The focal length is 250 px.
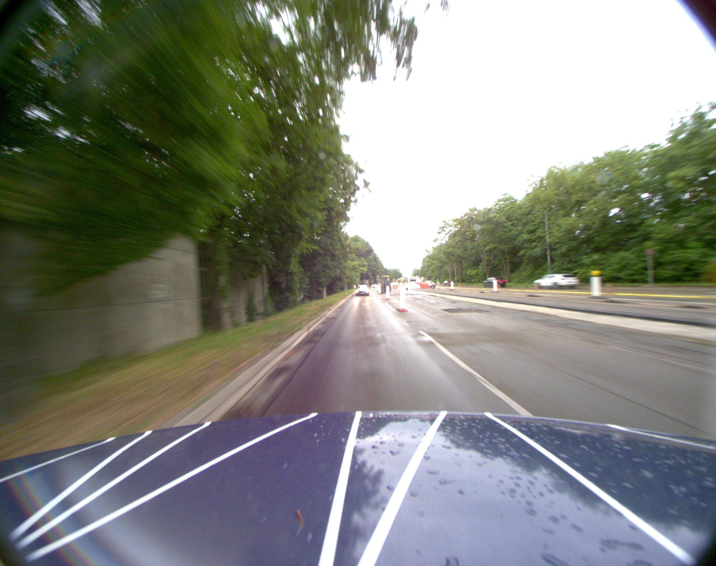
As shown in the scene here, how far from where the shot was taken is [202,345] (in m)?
7.09

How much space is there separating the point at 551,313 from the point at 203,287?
47.5 feet

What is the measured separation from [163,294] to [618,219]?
127 ft

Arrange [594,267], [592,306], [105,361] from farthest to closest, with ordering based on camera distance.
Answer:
1. [594,267]
2. [592,306]
3. [105,361]

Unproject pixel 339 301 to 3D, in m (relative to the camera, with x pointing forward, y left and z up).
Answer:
(21.96, 1.72, -1.38)

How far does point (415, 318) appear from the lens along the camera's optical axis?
11.3 metres

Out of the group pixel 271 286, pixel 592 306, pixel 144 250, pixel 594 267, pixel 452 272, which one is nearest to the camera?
pixel 144 250

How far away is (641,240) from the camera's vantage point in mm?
24586

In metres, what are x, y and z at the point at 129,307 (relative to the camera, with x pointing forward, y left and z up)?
(6.26, 5.74, -0.53)

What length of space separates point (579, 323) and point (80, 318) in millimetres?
14292

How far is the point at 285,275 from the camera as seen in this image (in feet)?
61.7

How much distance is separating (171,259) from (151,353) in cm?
265

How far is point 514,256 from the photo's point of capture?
45429 mm

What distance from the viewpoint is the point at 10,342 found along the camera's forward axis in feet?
8.79

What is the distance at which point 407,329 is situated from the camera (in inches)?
343

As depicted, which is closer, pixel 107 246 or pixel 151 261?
pixel 107 246

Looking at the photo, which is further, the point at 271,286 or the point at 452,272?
the point at 452,272

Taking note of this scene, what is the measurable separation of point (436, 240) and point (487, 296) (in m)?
45.9

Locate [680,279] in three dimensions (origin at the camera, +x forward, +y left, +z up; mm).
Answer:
(20400, -26056, 503)

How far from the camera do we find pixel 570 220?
23872mm

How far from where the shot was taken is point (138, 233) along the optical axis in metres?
6.48

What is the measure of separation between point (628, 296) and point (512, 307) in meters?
7.49

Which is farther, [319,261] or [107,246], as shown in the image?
[319,261]
